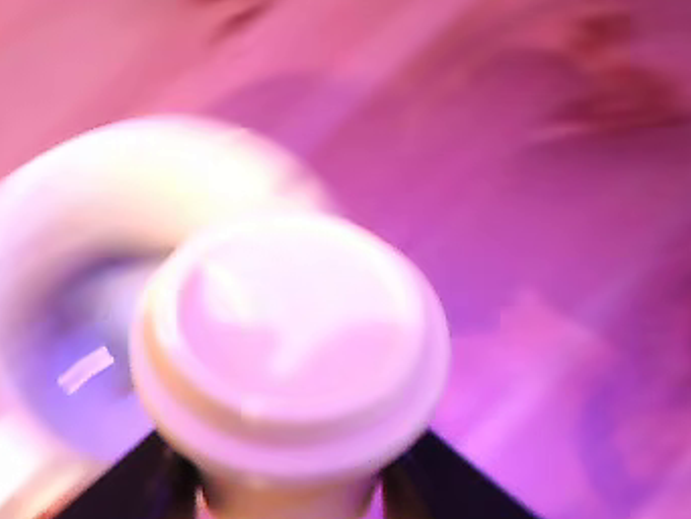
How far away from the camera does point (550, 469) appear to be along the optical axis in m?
0.263

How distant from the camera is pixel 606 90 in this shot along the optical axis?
30.7 cm

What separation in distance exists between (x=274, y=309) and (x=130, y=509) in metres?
0.026

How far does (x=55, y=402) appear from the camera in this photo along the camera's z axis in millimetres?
216

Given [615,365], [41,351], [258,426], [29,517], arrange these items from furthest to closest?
1. [615,365]
2. [41,351]
3. [29,517]
4. [258,426]

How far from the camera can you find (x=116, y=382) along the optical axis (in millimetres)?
232

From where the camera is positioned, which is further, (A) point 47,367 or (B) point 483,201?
(B) point 483,201

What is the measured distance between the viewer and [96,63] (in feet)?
0.940

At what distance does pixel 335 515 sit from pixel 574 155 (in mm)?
211

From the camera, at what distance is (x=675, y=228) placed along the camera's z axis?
0.294 meters

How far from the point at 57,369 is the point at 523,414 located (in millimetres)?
130

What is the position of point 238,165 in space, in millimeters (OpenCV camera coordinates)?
(-24, -21, 199)

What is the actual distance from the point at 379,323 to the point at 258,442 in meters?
0.019

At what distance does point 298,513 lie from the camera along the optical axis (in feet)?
0.348

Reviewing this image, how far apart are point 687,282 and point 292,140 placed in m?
0.126

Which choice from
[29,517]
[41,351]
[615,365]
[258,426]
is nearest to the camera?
[258,426]

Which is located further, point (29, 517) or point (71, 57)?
point (71, 57)

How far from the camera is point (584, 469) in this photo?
0.869 feet

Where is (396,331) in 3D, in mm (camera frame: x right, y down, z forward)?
(5, 8, 101)

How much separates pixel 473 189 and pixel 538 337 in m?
0.049

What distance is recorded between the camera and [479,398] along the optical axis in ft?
0.877

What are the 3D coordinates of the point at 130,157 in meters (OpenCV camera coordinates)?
(-0.048, -0.023, 0.199)

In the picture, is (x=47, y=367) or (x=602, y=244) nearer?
(x=47, y=367)
